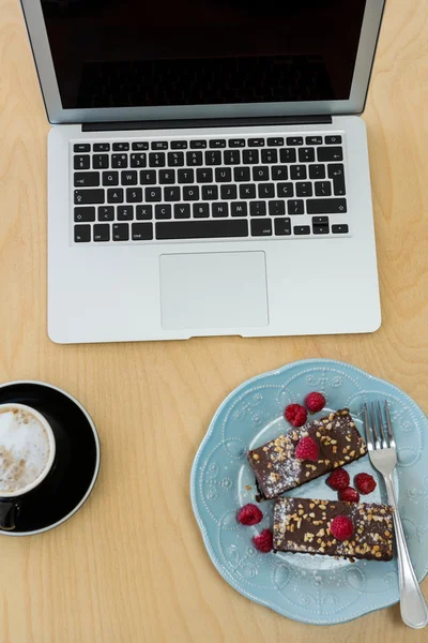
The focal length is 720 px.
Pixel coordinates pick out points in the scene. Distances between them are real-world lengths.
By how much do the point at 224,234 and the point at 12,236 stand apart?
30 centimetres

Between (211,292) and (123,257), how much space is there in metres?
0.13

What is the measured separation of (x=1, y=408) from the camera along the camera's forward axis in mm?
860

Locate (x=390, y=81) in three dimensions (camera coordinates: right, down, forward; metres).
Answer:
(0.26, -0.36, 1.08)

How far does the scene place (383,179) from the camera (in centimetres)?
104

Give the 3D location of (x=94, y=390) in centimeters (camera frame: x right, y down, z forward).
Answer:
(-16, 9, 97)

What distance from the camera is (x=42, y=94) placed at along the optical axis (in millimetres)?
986

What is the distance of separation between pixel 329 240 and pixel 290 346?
0.50 feet

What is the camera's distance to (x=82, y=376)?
97cm

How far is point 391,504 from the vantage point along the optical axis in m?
0.92

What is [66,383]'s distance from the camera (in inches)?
38.3

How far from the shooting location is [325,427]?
936 millimetres

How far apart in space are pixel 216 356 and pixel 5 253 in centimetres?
33

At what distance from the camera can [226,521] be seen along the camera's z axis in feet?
3.00

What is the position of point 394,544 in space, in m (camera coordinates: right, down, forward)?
(0.23, 0.28, 0.91)

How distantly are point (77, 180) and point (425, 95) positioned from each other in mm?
525

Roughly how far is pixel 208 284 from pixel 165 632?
0.45 metres

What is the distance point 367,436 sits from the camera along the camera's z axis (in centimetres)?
94
